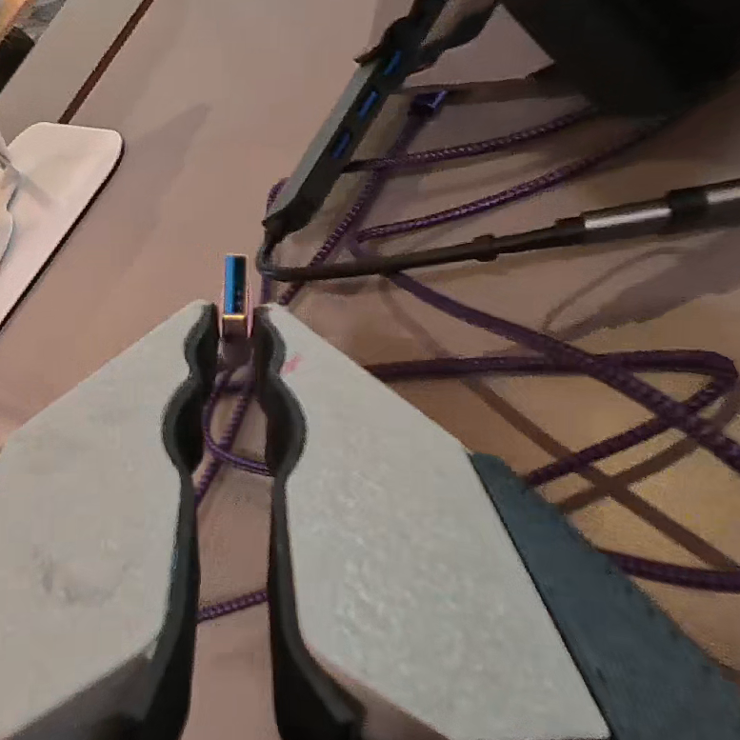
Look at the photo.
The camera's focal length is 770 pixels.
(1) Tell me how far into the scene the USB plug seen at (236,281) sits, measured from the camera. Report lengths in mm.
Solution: 148 millimetres.
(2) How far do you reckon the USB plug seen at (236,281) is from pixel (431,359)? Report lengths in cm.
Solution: 9.2 centimetres.
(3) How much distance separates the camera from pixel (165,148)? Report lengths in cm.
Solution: 39.6 centimetres.
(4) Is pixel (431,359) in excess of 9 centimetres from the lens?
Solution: Yes.
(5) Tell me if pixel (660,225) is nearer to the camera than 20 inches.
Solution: Yes.
